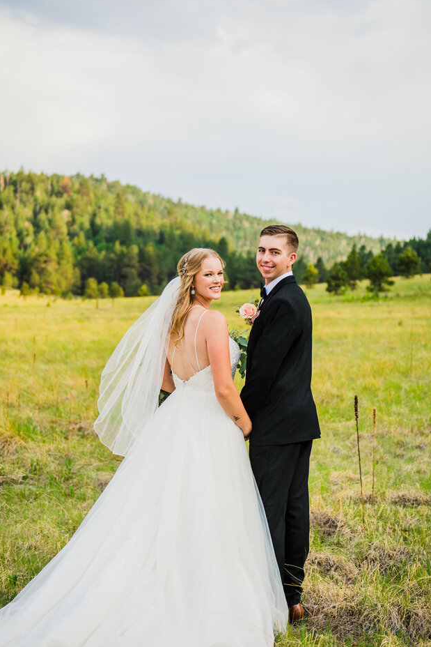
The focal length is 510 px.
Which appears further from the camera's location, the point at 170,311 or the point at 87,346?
the point at 87,346

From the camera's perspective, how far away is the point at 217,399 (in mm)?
3542

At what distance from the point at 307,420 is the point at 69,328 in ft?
74.0

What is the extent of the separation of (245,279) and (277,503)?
75609 millimetres

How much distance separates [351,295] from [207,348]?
45.5m

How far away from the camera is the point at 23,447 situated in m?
7.14

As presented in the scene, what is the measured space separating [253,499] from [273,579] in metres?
0.56

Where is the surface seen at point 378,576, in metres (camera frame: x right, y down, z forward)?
(1.35, 2.09, 4.09)

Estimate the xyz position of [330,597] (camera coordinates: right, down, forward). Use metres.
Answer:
(0.89, 2.12, 3.82)

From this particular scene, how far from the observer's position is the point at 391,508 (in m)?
5.44

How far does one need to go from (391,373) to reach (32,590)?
1128 centimetres

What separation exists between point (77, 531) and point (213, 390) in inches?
53.2

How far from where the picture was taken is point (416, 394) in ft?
35.2

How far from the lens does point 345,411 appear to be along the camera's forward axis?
985 centimetres

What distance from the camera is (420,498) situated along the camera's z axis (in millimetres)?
5757

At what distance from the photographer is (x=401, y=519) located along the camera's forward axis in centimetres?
514

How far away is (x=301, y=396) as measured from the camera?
3504 mm

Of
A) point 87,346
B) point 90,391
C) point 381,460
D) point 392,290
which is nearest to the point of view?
point 381,460

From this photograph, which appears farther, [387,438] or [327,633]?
[387,438]

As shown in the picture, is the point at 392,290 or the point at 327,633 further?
the point at 392,290

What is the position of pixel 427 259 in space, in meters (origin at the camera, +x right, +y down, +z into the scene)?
(32.18, -9.69, 78.66)

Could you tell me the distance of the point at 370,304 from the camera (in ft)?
126

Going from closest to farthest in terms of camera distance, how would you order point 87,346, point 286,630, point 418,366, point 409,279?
point 286,630
point 418,366
point 87,346
point 409,279
